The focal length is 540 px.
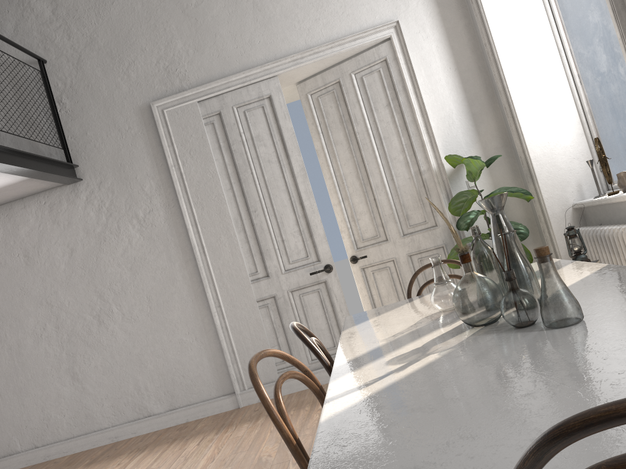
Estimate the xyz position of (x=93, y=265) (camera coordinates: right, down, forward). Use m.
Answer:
(-2.07, 0.25, 5.12)

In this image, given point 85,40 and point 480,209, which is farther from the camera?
point 85,40

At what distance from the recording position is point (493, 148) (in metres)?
4.77

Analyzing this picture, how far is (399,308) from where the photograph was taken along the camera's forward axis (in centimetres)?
260

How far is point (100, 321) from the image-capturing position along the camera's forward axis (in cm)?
511

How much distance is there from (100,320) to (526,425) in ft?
15.9

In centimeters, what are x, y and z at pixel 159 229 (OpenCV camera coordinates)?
(-143, -9, 506)

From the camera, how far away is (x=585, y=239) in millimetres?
4016

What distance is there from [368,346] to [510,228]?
0.66 metres

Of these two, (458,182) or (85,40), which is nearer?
(458,182)

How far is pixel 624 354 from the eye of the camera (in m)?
1.08

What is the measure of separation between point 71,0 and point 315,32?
2353mm

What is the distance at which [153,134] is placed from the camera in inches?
199

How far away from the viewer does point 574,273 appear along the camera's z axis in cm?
213

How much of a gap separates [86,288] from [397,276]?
2940 millimetres

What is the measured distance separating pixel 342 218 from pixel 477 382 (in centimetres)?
415

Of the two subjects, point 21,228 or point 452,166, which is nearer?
point 452,166

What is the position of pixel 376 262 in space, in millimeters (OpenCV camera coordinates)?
(609, 221, 5171)

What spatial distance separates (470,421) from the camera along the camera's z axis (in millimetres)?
972

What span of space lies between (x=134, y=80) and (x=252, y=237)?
185 centimetres

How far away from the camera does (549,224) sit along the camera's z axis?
4381mm
